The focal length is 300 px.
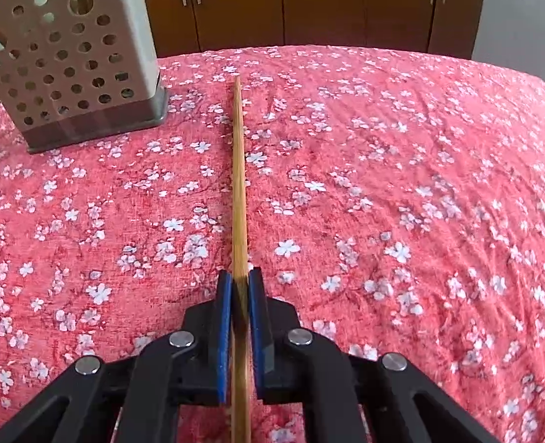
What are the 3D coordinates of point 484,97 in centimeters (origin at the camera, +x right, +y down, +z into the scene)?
(23.1, -12.5, 24.8)

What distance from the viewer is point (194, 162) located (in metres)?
0.180

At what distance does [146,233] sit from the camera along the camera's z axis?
147 mm

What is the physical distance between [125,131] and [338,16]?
1326mm

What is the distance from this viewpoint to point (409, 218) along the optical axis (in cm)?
15.2

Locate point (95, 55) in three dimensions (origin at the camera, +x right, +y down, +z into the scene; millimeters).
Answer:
(-111, -106, 149)

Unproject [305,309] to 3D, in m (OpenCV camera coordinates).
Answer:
(0.014, 0.037, 0.124)

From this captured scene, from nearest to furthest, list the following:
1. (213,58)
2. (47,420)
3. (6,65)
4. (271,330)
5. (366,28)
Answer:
(47,420)
(271,330)
(6,65)
(213,58)
(366,28)

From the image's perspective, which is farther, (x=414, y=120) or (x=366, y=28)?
(x=366, y=28)

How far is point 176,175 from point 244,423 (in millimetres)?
138

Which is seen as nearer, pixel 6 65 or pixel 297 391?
pixel 297 391

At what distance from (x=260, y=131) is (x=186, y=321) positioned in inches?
5.68

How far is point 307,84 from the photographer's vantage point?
0.782 feet

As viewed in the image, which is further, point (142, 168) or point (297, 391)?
point (142, 168)

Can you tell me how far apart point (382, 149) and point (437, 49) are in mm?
1642

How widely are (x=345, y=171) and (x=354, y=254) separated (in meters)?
0.056

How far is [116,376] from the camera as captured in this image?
0.217ft

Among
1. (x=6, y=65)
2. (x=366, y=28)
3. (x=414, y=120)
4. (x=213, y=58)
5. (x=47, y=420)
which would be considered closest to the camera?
(x=47, y=420)

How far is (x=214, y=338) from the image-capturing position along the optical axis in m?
0.081

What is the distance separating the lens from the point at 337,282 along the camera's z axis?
0.132m

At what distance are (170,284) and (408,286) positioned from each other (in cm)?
10.9

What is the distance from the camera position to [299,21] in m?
1.129

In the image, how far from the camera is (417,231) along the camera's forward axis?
0.485 feet
